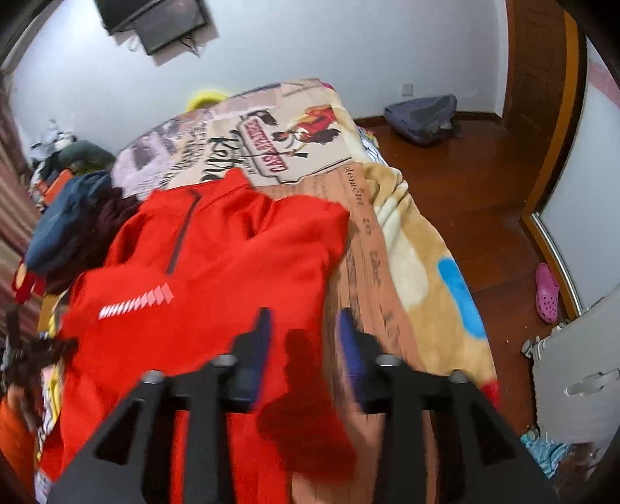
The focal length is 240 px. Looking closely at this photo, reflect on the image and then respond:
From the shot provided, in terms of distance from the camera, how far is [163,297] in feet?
0.820

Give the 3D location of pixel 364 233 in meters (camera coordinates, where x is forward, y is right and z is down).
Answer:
(0.241, 0.064, -0.024)

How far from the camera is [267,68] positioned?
102.9 centimetres

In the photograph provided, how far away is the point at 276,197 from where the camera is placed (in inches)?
14.57

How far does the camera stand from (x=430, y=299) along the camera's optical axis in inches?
7.80

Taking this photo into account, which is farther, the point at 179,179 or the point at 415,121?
the point at 415,121

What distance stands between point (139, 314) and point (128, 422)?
0.825 ft

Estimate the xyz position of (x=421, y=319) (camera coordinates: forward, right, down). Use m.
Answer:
(0.184, 0.103, 0.055)

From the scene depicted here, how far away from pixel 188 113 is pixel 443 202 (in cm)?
107.3

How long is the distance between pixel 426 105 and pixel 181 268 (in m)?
1.389

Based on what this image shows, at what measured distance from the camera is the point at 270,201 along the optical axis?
0.333 m

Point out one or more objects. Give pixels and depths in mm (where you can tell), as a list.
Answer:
- screen [154,19]
- pink shoe [546,291]
- blanket [407,252]: 239 mm
- grey backpack [422,116]: 1011 mm

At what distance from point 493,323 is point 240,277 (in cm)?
82.1

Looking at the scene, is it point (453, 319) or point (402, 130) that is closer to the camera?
point (453, 319)

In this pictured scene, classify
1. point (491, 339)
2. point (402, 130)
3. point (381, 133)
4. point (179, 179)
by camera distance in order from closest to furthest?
point (179, 179), point (491, 339), point (402, 130), point (381, 133)

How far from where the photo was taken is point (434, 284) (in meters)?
0.210

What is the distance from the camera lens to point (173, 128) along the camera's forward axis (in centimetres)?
61.5

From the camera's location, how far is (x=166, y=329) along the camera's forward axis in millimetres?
215
